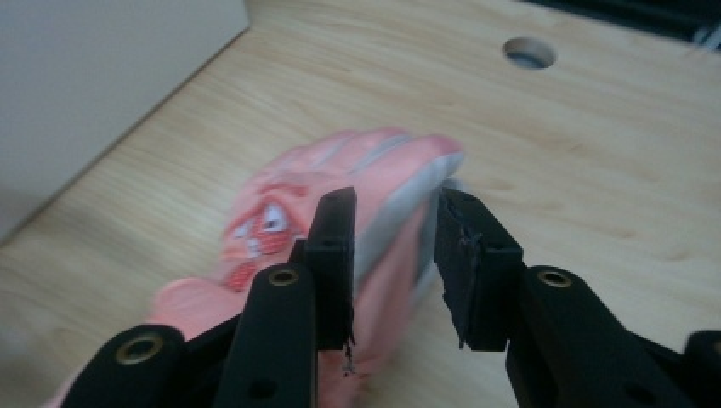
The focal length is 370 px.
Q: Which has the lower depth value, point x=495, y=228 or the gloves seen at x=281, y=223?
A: point x=495, y=228
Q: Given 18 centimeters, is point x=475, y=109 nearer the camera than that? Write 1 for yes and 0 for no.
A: 0
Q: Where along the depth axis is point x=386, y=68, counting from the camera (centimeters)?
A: 33.9
